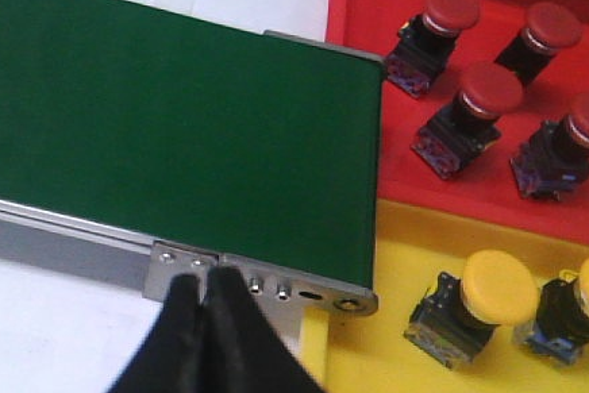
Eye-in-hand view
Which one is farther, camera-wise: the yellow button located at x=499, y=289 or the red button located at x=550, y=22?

The red button is further.

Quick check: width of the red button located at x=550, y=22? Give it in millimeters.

I'd put it at 35 mm.

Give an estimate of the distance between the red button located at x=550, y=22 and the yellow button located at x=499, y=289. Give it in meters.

About 0.206 m apart.

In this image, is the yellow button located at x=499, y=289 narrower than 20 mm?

No.

